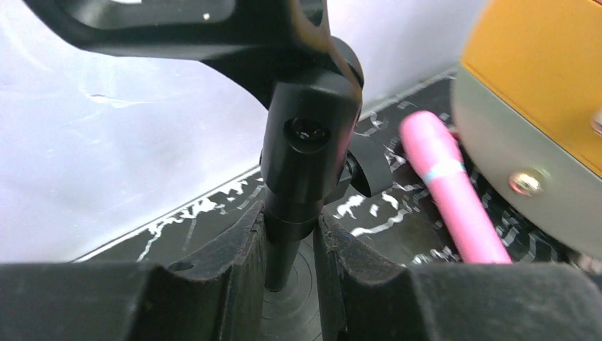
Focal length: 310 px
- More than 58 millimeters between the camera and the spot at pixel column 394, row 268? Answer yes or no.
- yes
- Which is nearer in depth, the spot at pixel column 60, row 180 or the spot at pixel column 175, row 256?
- the spot at pixel column 60, row 180
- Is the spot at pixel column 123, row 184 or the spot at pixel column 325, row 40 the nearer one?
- the spot at pixel column 325, row 40
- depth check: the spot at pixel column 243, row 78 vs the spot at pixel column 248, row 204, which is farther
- the spot at pixel column 248, row 204
